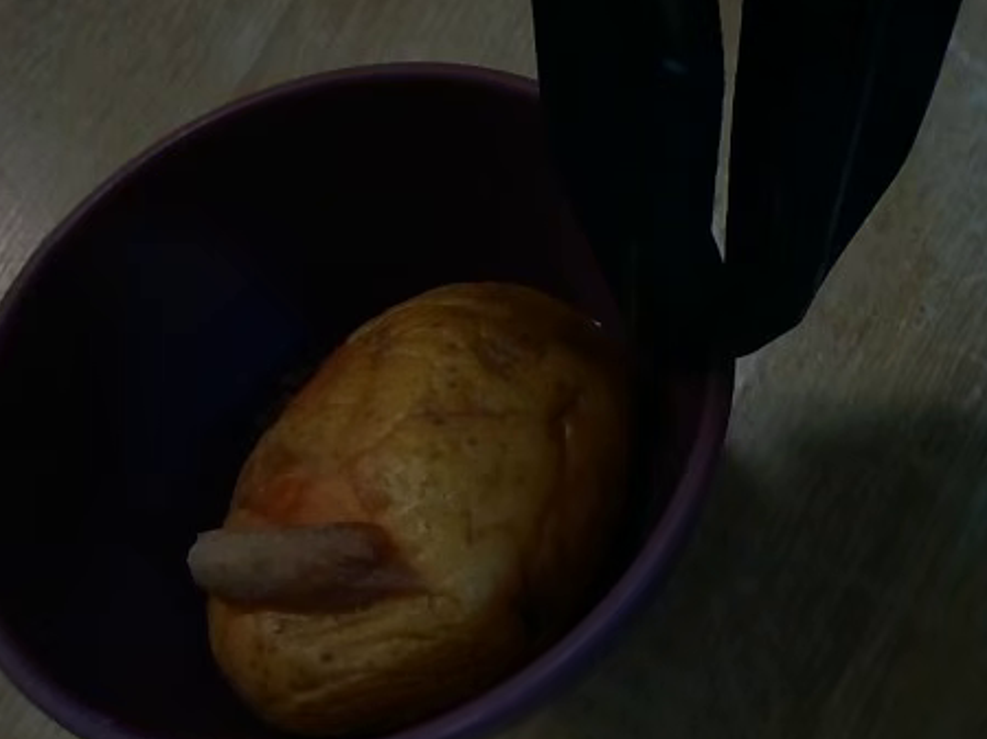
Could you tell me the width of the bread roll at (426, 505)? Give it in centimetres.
About 4.8 centimetres
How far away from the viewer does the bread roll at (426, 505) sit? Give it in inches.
About 4.3 inches
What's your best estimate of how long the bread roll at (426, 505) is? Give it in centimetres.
About 7.0 centimetres
